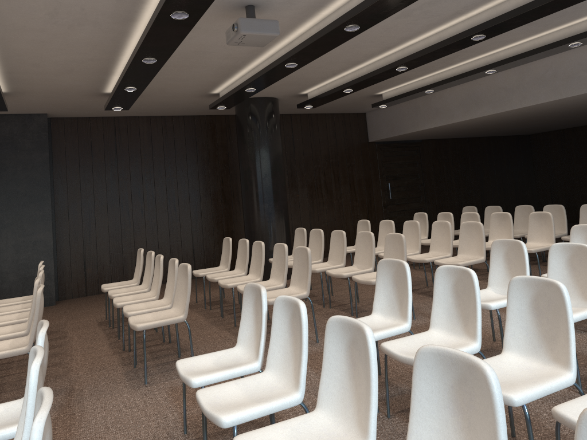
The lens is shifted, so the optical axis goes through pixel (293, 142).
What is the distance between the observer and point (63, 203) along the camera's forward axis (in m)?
8.74

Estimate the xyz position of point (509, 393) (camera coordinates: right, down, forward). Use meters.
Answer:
(0.98, 1.14, 2.28)

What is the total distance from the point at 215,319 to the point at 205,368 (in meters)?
3.25

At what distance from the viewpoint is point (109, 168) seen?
9.14m

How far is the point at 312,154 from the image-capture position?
11005mm

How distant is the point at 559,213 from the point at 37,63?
7.60 m

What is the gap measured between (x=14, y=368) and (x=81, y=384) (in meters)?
1.15

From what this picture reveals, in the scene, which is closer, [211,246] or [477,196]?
[211,246]

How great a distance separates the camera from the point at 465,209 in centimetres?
955

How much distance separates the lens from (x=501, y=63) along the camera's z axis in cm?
684

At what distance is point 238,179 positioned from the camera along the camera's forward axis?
1019cm

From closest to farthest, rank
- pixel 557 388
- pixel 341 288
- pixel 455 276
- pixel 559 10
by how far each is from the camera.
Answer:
pixel 557 388, pixel 455 276, pixel 559 10, pixel 341 288

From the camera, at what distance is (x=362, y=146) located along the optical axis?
1162 centimetres

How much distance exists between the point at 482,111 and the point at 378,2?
5295 millimetres

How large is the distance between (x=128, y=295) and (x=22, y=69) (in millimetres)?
2874

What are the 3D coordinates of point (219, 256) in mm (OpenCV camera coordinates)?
(-1451, 2228, 9818)

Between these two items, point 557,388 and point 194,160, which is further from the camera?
point 194,160

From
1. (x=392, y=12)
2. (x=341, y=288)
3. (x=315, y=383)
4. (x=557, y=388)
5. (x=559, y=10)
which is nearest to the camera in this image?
(x=557, y=388)

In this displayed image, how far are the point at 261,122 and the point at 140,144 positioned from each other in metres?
2.47

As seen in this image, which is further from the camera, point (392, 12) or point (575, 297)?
point (392, 12)

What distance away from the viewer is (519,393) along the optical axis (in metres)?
2.27

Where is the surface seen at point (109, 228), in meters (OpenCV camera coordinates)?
(-3.30, 1.55, 9.01)

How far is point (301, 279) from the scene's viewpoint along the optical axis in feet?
17.1
